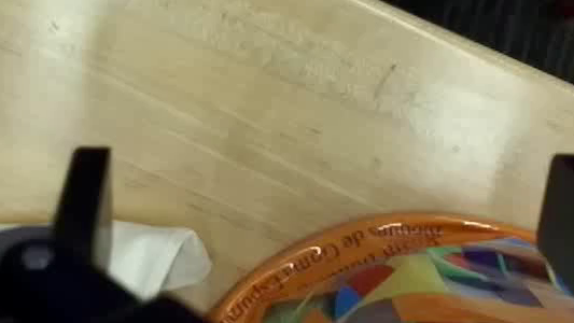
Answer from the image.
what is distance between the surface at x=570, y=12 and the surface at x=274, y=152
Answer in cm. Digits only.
106.5
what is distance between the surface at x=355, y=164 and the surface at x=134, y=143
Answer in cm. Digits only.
11.2
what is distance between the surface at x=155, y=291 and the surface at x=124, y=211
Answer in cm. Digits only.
5.7
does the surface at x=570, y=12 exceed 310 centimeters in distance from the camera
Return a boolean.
false
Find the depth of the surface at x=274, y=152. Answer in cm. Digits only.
40.1
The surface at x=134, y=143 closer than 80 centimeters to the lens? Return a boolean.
true
